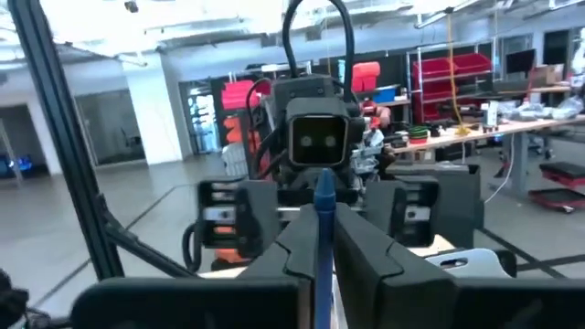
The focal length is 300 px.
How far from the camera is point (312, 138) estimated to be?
0.710 feet

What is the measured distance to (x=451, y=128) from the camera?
2.456 metres

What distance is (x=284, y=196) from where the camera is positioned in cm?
22.4

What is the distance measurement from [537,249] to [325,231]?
8.345 feet

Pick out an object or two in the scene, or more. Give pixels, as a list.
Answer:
- pen [322,228]

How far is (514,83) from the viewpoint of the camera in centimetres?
329.9

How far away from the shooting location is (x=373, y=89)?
2.179 meters

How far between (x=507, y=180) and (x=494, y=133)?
99.4 cm

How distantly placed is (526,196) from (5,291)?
3.470 metres

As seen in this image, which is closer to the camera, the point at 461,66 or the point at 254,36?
the point at 461,66

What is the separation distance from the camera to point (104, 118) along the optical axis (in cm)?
515.5

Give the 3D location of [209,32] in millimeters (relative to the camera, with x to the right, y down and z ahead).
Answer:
(-1376, -2197, 4825)

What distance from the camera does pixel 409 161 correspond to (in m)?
2.118

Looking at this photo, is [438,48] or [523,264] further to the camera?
[438,48]

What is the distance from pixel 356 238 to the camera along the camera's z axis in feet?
0.252

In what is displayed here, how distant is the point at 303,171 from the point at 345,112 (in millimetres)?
54

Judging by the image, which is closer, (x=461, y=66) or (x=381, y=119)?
(x=381, y=119)

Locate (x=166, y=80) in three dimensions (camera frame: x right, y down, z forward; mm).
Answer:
(-2204, -1485, 5113)
